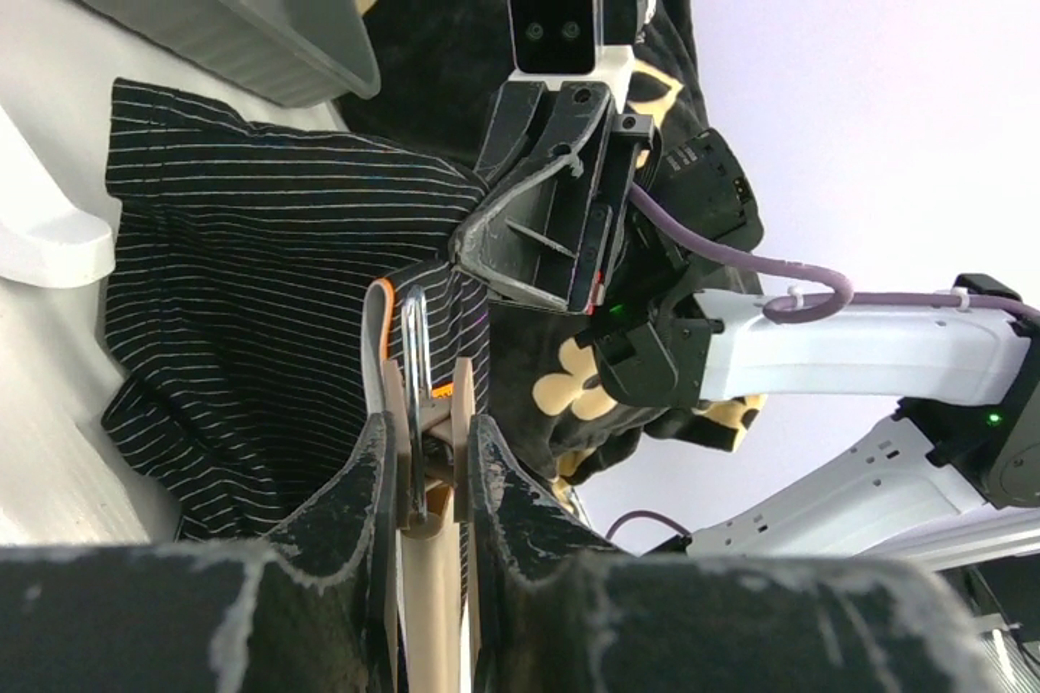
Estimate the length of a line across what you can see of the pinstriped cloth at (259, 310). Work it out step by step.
Real size: about 13.9 cm
Edges: (106, 308), (486, 315)
Size in pixels = sqrt((486 - 106)^2 + (315 - 308)^2) = 380 px
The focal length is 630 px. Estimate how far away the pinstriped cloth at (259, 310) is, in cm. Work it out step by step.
Distance = focal length * real size / size in pixels = 630 * 13.9 / 380 = 23.0 cm
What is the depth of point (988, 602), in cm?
83.1
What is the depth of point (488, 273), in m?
0.23
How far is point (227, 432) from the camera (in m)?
0.23
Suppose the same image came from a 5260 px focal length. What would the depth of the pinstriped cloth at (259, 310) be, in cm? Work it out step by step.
Distance = focal length * real size / size in pixels = 5260 * 13.9 / 380 = 192.4 cm
